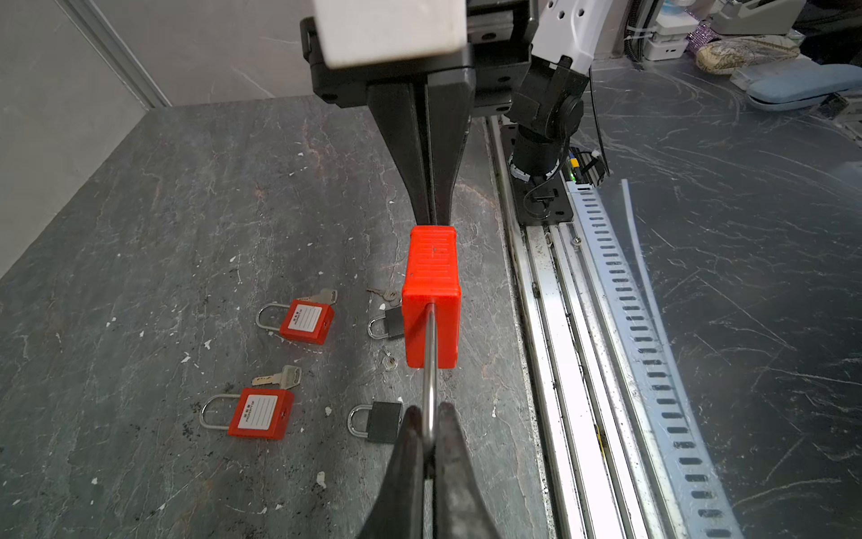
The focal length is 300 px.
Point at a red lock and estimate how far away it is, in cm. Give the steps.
Pixel: (432, 285)
Edge pixels: (401, 296), (461, 298)
Apparent size = sqrt((461 - 401)**2 + (298 - 296)**2) = 60 px
Actual size ~ 2.0 cm
Depth = focal length * actual size / apparent size = 300 * 2.0 / 60 = 10.0 cm
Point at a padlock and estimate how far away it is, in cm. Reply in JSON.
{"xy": [261, 414], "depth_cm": 28.3}
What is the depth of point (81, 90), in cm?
55.2
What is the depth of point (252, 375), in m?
0.323
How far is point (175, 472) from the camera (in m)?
0.280
